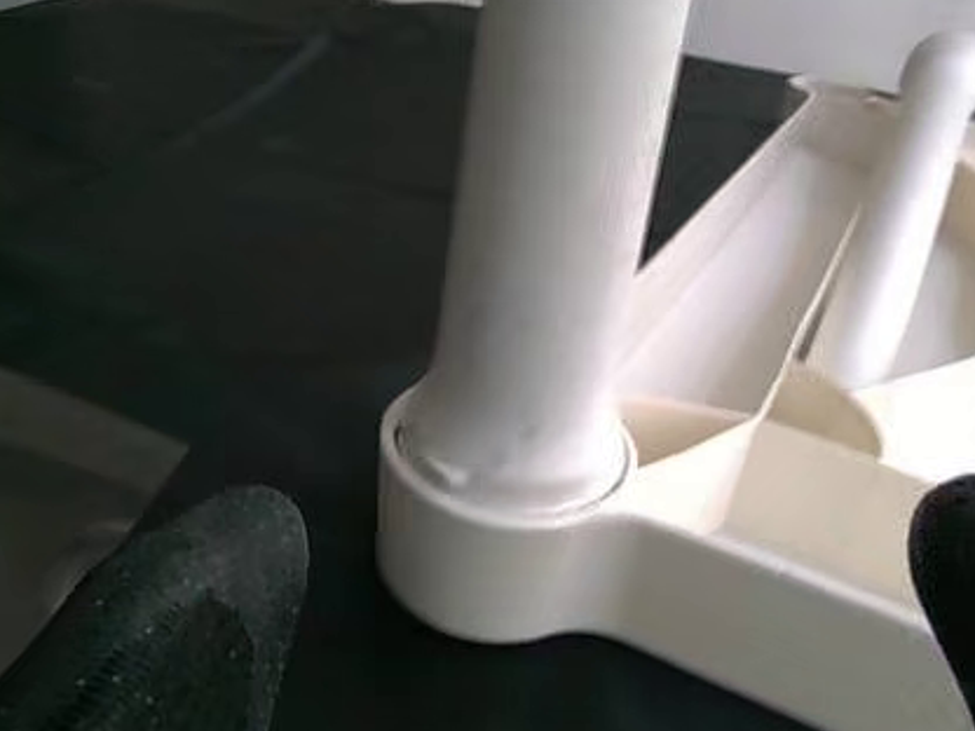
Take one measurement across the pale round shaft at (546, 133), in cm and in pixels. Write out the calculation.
True size: about 3.3 cm
Edge pixels: (469, 121), (658, 151)
Size in pixels = sqrt((658 - 469)^2 + (151 - 121)^2) = 191 px
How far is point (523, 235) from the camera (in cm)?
16.6
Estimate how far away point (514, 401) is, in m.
0.181
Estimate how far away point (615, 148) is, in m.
0.161
